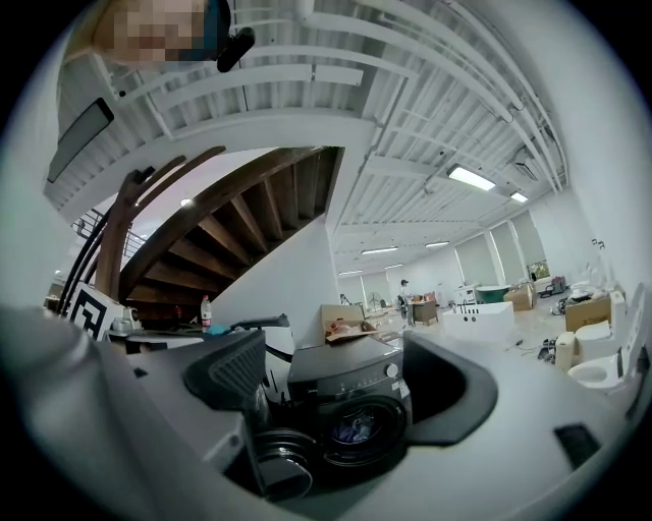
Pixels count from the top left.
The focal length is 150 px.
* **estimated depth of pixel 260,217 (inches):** 56.6
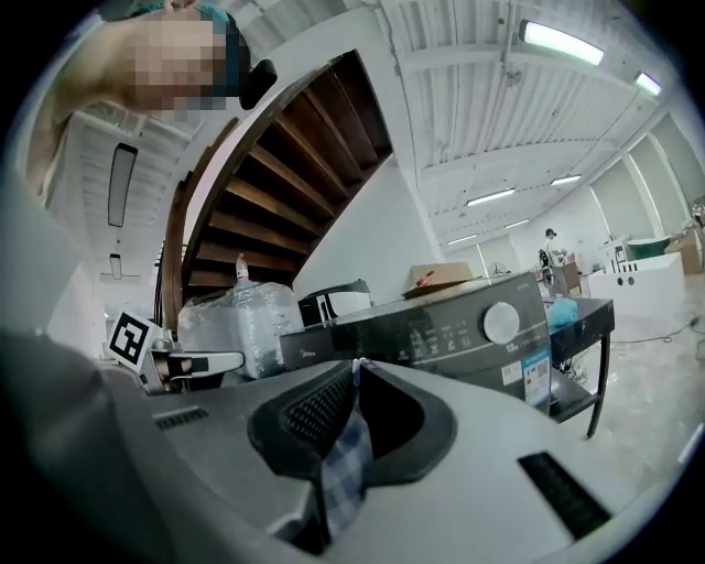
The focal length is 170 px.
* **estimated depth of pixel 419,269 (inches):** 62.6
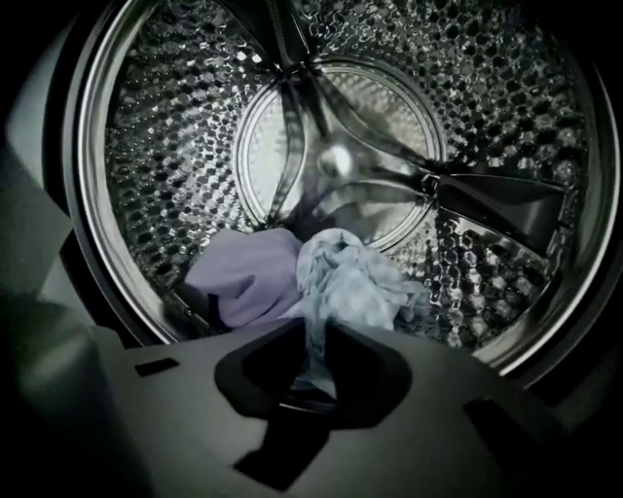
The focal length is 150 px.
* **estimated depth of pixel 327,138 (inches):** 12.5
